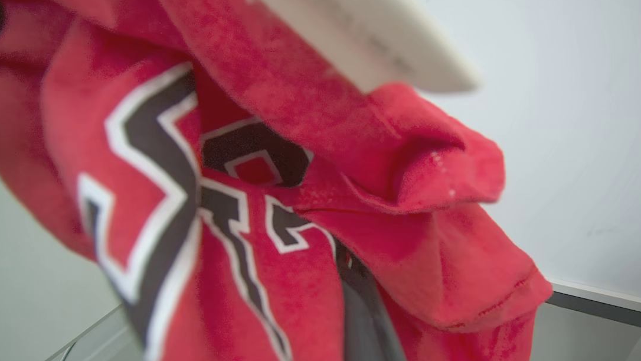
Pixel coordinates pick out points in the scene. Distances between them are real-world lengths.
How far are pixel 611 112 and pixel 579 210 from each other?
17.3 centimetres

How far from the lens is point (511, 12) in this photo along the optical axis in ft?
1.427

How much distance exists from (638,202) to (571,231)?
0.112 metres

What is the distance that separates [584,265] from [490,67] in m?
0.422

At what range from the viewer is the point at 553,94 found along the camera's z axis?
1.443 ft

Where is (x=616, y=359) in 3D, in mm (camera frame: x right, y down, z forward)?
(537, 320, 434)

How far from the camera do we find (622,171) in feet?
1.369

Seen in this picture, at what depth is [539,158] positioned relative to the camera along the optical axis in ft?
1.599

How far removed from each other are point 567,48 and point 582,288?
0.451 meters

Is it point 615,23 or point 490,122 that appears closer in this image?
point 615,23

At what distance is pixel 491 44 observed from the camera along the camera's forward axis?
1.532ft

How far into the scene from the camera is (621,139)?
40.6 cm

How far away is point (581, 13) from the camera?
1.263 ft

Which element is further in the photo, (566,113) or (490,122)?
(490,122)

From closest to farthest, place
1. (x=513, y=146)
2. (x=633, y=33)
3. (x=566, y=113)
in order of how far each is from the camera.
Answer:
(x=633, y=33)
(x=566, y=113)
(x=513, y=146)

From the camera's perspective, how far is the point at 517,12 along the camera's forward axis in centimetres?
43.1

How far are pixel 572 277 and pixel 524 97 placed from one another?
380 mm

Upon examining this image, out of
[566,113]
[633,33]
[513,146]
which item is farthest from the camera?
[513,146]

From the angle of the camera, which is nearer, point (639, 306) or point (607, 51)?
point (607, 51)

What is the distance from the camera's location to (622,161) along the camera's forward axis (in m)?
0.413

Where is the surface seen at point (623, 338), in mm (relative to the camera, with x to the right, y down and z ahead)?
(578, 297, 461)

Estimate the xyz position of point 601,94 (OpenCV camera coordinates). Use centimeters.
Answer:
(41.3, -12.9, 40.2)

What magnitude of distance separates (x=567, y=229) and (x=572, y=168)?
0.127 m
